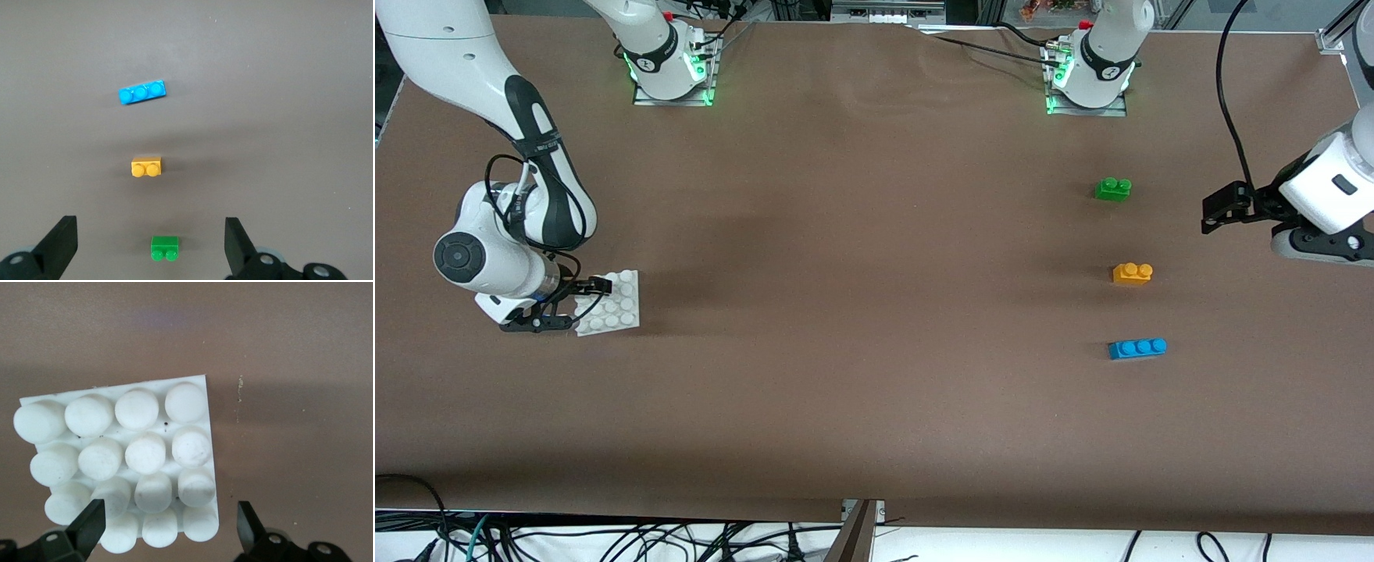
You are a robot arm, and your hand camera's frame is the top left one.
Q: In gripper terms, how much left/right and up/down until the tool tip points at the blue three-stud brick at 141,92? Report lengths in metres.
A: 0.043 metres left and 0.103 metres up
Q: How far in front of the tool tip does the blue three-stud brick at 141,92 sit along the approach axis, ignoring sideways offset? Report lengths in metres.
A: about 0.353 metres
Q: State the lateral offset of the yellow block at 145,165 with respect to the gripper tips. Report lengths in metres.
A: 0.039 metres left
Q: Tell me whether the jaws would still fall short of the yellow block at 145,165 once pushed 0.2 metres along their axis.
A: yep
